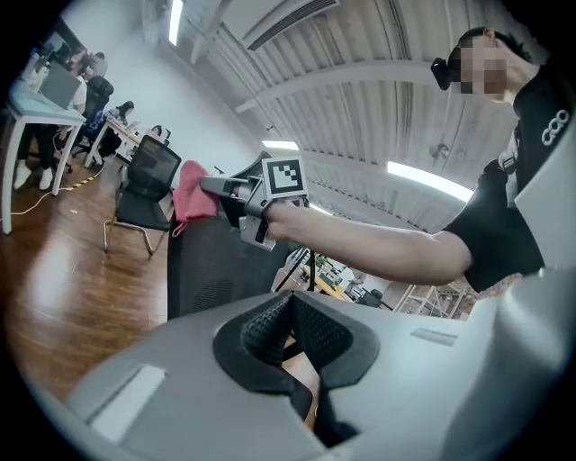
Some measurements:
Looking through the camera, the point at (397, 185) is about 1.93 meters away.
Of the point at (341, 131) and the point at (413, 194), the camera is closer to the point at (413, 194).
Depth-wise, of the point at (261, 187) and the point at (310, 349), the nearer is the point at (310, 349).
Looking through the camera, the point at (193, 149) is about 2.58 meters away.
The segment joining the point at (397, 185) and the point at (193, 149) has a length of 4.31 meters.
